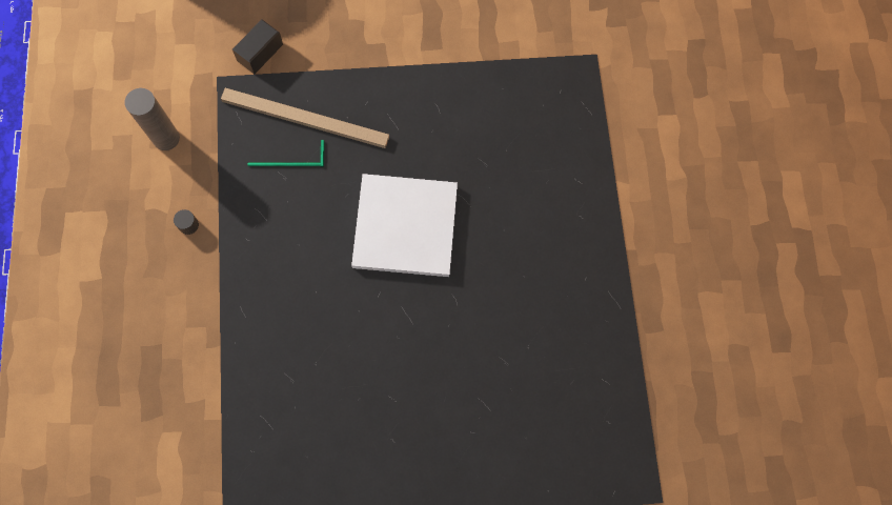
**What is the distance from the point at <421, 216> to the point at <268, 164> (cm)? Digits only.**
14.9

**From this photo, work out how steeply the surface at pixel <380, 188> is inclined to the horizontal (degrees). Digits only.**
0

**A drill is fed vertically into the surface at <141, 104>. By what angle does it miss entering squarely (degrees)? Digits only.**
0

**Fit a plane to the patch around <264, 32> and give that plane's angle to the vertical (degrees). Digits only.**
90

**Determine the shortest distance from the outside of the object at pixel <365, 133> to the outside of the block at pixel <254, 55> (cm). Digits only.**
2.3

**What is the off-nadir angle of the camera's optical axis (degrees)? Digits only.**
16

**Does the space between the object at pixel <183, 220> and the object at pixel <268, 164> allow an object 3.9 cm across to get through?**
Yes.

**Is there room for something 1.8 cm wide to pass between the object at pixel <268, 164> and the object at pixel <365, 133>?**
No.

